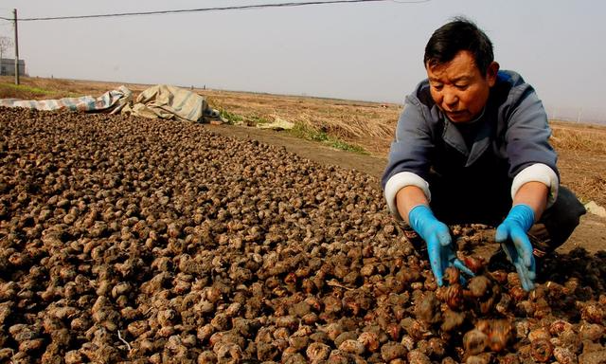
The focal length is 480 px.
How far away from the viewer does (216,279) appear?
2471 millimetres

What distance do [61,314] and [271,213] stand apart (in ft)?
6.29

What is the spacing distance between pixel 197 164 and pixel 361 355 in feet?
13.4

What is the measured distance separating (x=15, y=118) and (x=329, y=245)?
6.61 metres

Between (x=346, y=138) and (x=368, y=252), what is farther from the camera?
(x=346, y=138)

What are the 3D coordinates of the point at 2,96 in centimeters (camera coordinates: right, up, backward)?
(-1084, 309, -1714)

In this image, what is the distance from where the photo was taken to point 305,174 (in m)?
5.59

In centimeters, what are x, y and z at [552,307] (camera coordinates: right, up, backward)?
(118, -59, -224)

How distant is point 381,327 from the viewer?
204 cm

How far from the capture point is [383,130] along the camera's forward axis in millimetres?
14430

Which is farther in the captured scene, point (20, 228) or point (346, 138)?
point (346, 138)

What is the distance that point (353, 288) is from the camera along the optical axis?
8.09 ft

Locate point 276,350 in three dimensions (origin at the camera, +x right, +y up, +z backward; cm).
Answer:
(-10, -65, -184)

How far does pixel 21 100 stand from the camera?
1039 centimetres

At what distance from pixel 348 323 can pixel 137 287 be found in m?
1.09

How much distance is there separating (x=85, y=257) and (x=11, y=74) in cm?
8967

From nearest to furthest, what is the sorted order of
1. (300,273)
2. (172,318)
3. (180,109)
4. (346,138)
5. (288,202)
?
1. (172,318)
2. (300,273)
3. (288,202)
4. (180,109)
5. (346,138)

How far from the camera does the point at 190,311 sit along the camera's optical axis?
2.12 meters

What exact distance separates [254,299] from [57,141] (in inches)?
177

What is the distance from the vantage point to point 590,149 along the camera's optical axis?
14617 mm

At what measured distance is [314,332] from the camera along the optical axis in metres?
2.01

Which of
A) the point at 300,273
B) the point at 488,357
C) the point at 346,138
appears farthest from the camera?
the point at 346,138

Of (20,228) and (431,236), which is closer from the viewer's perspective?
(431,236)
